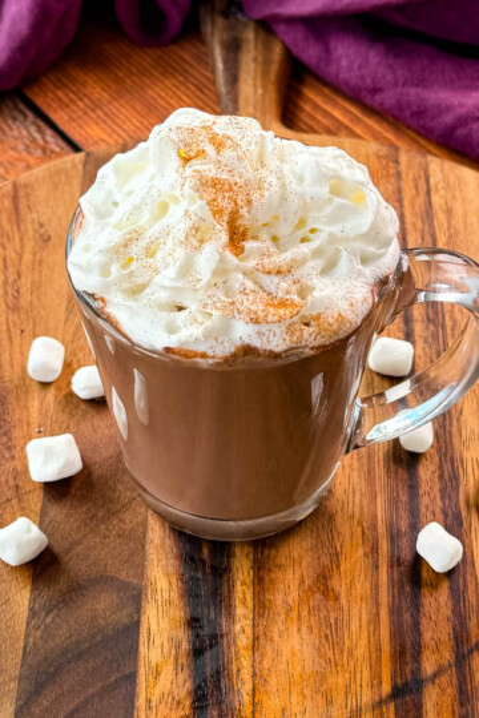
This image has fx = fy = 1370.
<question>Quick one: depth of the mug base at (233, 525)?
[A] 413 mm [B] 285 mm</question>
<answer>A</answer>
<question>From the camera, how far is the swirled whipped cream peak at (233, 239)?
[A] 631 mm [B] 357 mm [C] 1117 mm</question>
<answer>B</answer>
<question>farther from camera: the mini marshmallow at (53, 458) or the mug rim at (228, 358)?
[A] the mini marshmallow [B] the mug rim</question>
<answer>A</answer>
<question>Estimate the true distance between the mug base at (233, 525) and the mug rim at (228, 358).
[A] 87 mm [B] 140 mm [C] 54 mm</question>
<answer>A</answer>
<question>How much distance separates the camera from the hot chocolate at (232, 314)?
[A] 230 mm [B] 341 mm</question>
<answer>B</answer>
